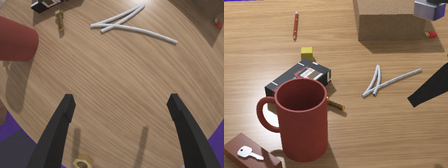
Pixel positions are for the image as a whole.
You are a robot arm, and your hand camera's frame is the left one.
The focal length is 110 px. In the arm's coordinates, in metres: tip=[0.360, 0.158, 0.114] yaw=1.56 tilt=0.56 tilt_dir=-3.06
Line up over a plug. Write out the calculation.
Plug: at (218, 24)
Going straight down, the gripper lands at: (121, 90)
Error right in the image ≈ 0.219 m
Error up in the image ≈ 0.146 m
Image right, in the arm's axes = (cos(yaw), sin(yaw)) = (cos(1.56), sin(1.56)) = (0.011, 1.000)
Image up, in the arm's axes = (-sin(yaw), cos(yaw)) = (-1.000, 0.011)
Move = error right × image right + error up × image up = 0.219 × (0.011, 1.000) + 0.146 × (-1.000, 0.011) = (-0.144, 0.221) m
Target = tip + move = (0.360, 0.158) + (-0.144, 0.221) = (0.216, 0.379) m
Distance to move = √((-0.144)² + 0.221²) = 0.264 m
Lined up already (within 0.02 m)? 0.264 ≥ 0.02, so no
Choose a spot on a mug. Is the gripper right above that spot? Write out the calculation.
Mug: at (17, 41)
Going straight down, the gripper lands at: (121, 90)
Error right in the image ≈ -0.168 m
Error up in the image ≈ 0.087 m
Image right, in the arm's axes = (cos(yaw), sin(yaw)) = (cos(1.56), sin(1.56)) = (0.011, 1.000)
Image up, in the arm's axes = (-sin(yaw), cos(yaw)) = (-1.000, 0.011)
Move = error right × image right + error up × image up = -0.168 × (0.011, 1.000) + 0.087 × (-1.000, 0.011) = (-0.089, -0.167) m
Target = tip + move = (0.360, 0.158) + (-0.089, -0.167) = (0.271, -0.009) m
Distance to move = √((-0.089)² + (-0.167)²) = 0.189 m
Lined up (within 0.02 m)? 0.189 ≥ 0.02, so no
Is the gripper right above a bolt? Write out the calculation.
Bolt: at (60, 20)
Going straight down, the gripper lands at: (121, 90)
Error right in the image ≈ -0.109 m
Error up in the image ≈ 0.129 m
Image right, in the arm's axes = (cos(yaw), sin(yaw)) = (cos(1.56), sin(1.56)) = (0.011, 1.000)
Image up, in the arm's axes = (-sin(yaw), cos(yaw)) = (-1.000, 0.011)
Move = error right × image right + error up × image up = -0.109 × (0.011, 1.000) + 0.129 × (-1.000, 0.011) = (-0.130, -0.108) m
Target = tip + move = (0.360, 0.158) + (-0.130, -0.108) = (0.230, 0.050) m
Distance to move = √((-0.130)² + (-0.108)²) = 0.169 m
Lined up (within 0.02 m)? 0.169 ≥ 0.02, so no
